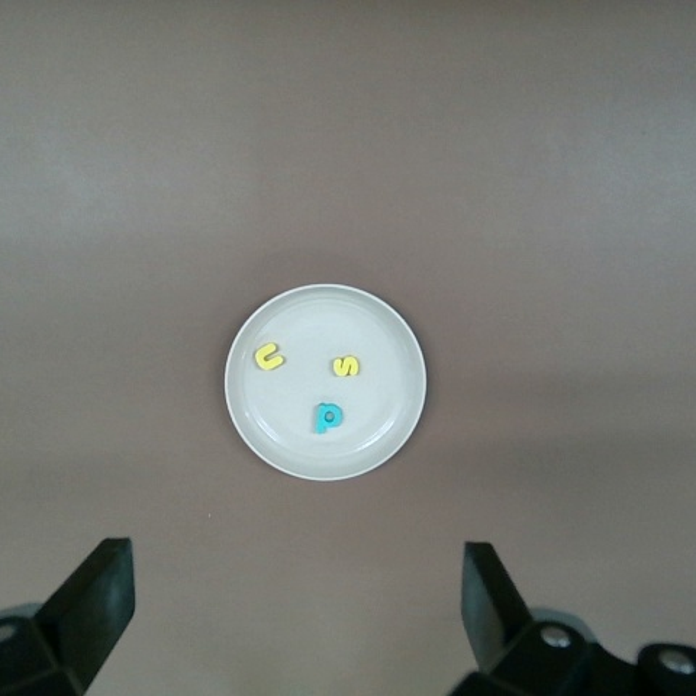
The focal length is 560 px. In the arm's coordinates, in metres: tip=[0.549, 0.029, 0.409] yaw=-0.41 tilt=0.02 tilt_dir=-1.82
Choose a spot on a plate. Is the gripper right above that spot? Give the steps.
Plate: at (325, 377)
Going straight down, the gripper lands at: (324, 355)
Offset right in the image: about 0.001 m
Offset up in the image: about -0.023 m
Image right, in the arm's axes = (cos(yaw), sin(yaw)) = (cos(-0.41), sin(-0.41)) = (0.917, -0.399)
Image up, in the arm's axes = (-sin(yaw), cos(yaw)) = (0.399, 0.917)
Move = offset right * image right + offset up * image up = 0.001 * (0.917, -0.399) + (-0.023) * (0.399, 0.917) = (-0.008, -0.021) m
Goal = tip + move = (0.549, 0.029) + (-0.008, -0.021) = (0.541, 0.008) m
Distance to move = sqrt((-0.008)^2 + (-0.021)^2) = 0.022 m
Lined up (within 0.02 m)? 0.022 >= 0.02, so no
